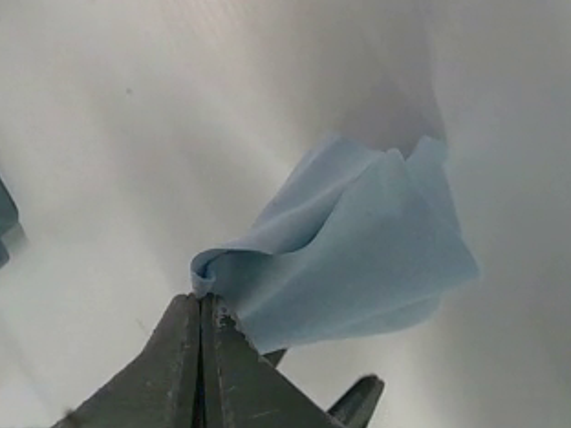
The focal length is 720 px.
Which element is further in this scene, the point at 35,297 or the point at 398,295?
the point at 35,297

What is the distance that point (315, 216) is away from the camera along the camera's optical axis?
0.166m

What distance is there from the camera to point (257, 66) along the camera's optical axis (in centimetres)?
26.8

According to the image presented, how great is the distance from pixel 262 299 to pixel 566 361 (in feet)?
0.446

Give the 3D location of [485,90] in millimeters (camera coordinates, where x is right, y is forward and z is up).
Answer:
(60, 226, 38)

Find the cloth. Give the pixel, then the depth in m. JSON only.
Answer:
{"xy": [346, 251], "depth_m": 0.161}

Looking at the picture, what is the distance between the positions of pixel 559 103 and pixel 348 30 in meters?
0.070

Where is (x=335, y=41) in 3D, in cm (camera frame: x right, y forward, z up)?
(1.6, 24.7, 5.8)

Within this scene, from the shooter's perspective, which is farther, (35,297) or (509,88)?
(35,297)

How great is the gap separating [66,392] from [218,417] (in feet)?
1.255

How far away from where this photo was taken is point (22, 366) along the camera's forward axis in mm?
452

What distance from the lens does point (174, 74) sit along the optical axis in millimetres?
291

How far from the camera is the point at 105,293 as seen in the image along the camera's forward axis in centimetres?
37.2

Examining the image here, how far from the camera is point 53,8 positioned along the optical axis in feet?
1.032

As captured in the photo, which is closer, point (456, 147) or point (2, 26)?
point (456, 147)

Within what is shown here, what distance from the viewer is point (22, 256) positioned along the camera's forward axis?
1.326 feet

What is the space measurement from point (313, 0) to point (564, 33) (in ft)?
0.264

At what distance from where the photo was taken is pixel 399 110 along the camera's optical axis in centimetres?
24.4
